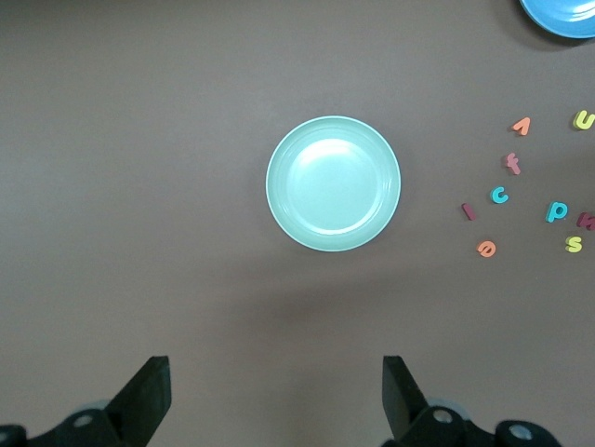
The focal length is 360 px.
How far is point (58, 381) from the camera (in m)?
0.613
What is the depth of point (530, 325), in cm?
57.8
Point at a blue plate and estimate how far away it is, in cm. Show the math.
Location: (333, 176)
Endpoints: (266, 183), (400, 183)
Apparent size = 400 - 266 = 134 px
Actual size ≈ 19.5 cm
Distance from the camera = focal length · actual size / apparent size = 360 · 19.5 / 134 = 52.4 cm
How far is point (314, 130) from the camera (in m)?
0.527
